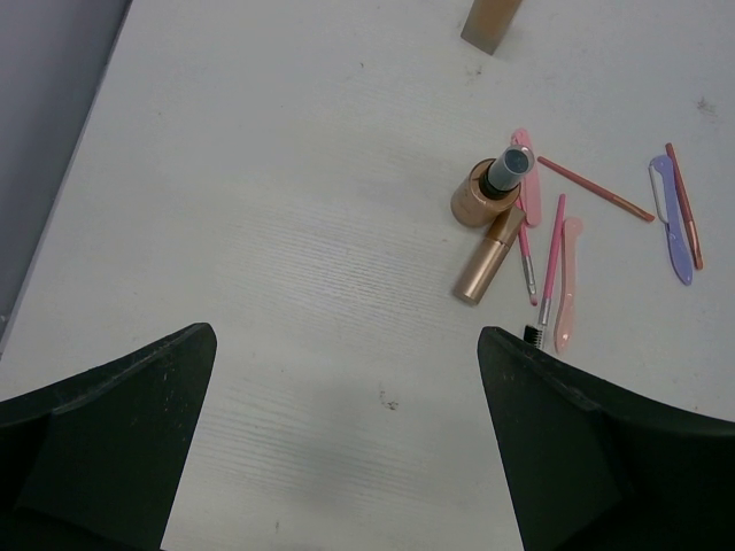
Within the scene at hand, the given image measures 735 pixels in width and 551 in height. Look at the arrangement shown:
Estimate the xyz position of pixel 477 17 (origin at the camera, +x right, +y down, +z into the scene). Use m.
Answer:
(0.086, -0.201, 0.336)

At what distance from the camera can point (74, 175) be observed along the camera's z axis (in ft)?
1.113

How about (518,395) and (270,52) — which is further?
(270,52)

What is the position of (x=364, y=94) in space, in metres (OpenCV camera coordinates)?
(0.002, -0.150, 0.356)

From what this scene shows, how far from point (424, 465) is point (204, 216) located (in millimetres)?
246

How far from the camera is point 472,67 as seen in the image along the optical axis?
0.362 m

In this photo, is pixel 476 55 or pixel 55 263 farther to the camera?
pixel 476 55

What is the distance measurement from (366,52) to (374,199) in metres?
0.123

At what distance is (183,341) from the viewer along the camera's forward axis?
12.5 centimetres

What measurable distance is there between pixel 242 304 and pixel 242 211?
2.79 inches

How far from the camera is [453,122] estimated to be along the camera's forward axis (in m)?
0.356

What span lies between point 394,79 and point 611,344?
0.878ft

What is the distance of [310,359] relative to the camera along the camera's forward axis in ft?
1.081

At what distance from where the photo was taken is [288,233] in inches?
13.38

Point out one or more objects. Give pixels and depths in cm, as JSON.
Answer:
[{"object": "tan bottle", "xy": [496, 189], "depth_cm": 28.0}, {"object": "gold tube", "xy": [486, 255], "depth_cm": 32.7}]

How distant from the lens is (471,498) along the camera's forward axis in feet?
1.057

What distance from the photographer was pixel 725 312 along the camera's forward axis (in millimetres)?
346

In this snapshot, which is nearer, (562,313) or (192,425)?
(192,425)
